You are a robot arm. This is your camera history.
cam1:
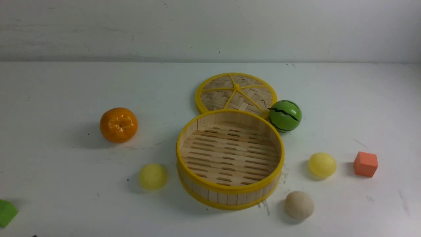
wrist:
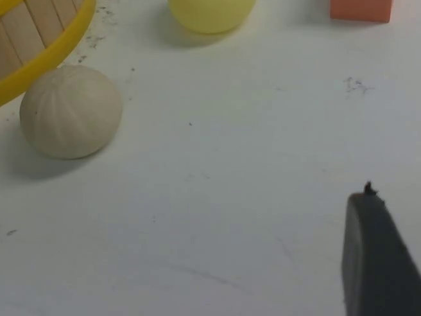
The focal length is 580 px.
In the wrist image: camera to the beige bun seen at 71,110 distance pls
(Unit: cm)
About 29.0 centimetres.
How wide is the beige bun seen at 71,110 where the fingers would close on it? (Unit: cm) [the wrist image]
About 5.3 centimetres.
